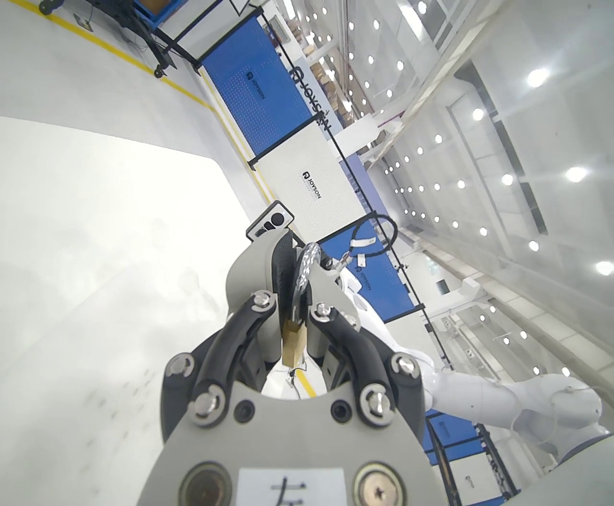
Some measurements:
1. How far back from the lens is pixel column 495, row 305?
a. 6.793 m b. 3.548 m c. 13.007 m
a.
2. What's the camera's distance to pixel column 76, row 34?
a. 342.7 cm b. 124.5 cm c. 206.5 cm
b.
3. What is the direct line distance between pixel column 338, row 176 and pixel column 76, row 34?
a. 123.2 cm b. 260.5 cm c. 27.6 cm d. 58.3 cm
b.
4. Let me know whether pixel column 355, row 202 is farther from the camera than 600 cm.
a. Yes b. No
b.
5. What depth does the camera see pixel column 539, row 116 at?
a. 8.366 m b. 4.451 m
b.
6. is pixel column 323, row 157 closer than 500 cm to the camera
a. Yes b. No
a.
